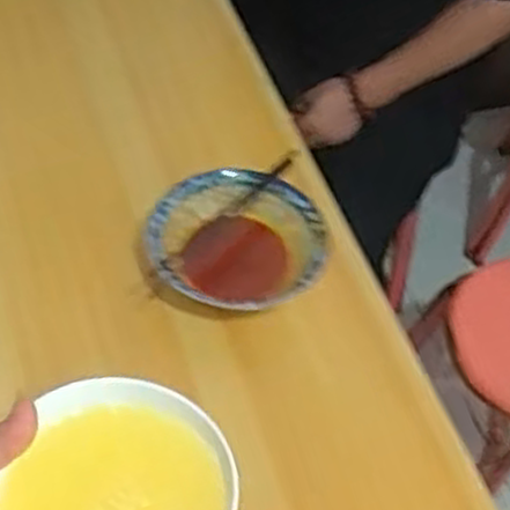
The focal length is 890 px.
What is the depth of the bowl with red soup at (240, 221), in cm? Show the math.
Edge pixels: (139, 240), (329, 240)
True size ≈ 19.7 cm
Size in the image = 329 − 139 = 190 px
Depth = focal length × true size ÷ size in the image = 890 × 19.7 ÷ 190 = 92.3 cm
